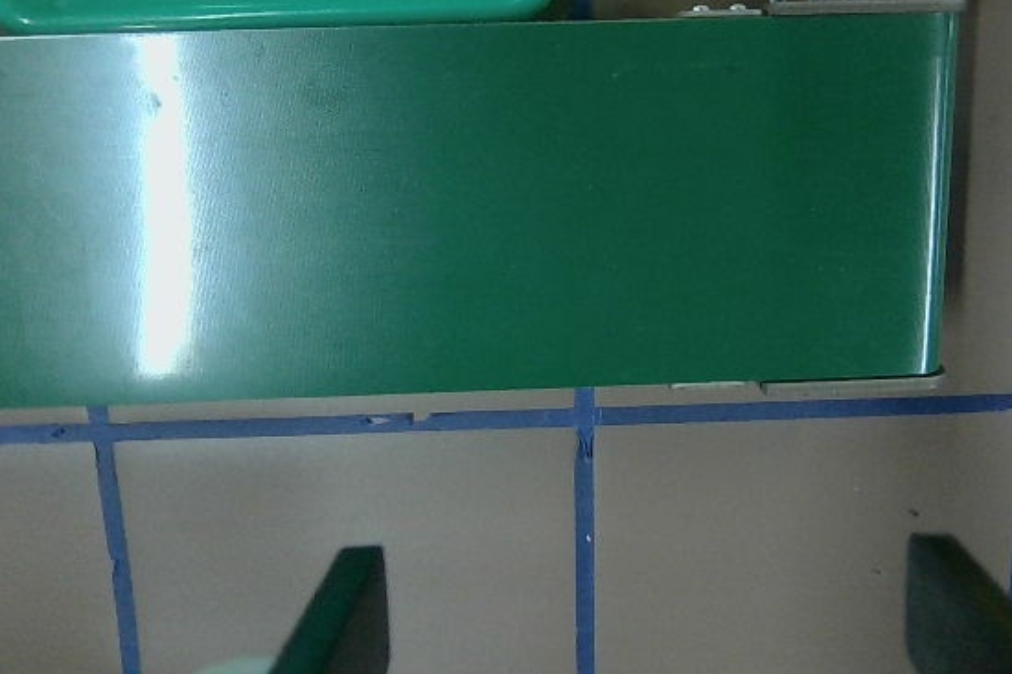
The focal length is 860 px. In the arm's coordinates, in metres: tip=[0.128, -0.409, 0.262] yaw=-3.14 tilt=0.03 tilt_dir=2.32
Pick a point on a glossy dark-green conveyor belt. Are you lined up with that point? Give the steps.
Glossy dark-green conveyor belt: at (497, 205)
Going straight down, the gripper lands at: (596, 325)
Offset right in the picture ≈ -0.039 m
Offset up in the picture ≈ 0.051 m
Picture right, in the arm's axes = (cos(yaw), sin(yaw)) = (cos(-3.14), sin(-3.14)) = (-1.000, -0.002)
Picture up, in the arm's axes = (-sin(yaw), cos(yaw)) = (0.002, -1.000)
Move = offset right · picture right + offset up · picture up = -0.039 · (-1.000, -0.002) + 0.051 · (0.002, -1.000) = (0.039, -0.051) m
New position = tip + move = (0.128, -0.409) + (0.039, -0.051) = (0.167, -0.460) m
Length of the move = √(0.039² + (-0.051)²) = 0.064 m
Lined up (within 0.02 m)? 0.064 ≥ 0.02, so no
